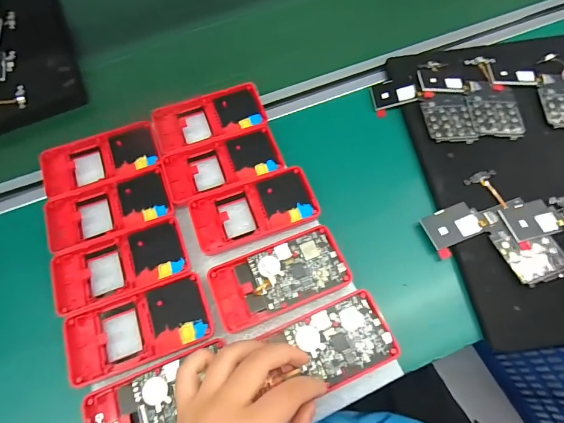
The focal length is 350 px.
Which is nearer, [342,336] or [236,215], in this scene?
[342,336]

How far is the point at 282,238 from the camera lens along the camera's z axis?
0.341m

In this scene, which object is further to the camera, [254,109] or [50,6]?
[50,6]

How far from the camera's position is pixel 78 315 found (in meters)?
0.303

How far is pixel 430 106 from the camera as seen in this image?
40.4 centimetres

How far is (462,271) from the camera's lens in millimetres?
336

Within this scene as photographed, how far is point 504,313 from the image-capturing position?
314 millimetres

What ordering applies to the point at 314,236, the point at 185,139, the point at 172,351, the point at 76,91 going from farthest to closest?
the point at 76,91 > the point at 185,139 > the point at 314,236 > the point at 172,351

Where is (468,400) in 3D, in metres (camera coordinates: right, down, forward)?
(0.511, 0.522, 0.980)

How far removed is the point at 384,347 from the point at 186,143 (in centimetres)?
28.6

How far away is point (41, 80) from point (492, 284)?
1.833 feet

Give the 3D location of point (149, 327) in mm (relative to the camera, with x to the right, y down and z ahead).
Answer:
(-118, 103, 305)

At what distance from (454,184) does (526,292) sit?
0.118 m

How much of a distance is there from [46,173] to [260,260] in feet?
0.820

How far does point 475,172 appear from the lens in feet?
1.221

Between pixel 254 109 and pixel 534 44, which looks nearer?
pixel 254 109

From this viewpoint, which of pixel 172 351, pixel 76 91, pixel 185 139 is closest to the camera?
pixel 172 351

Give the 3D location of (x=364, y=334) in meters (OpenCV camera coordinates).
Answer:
(0.069, 0.104, 0.298)

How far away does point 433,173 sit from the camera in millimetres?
375

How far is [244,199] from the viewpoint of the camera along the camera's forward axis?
14.31 inches

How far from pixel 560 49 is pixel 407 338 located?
40.6cm

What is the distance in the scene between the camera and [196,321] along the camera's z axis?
0.308 m
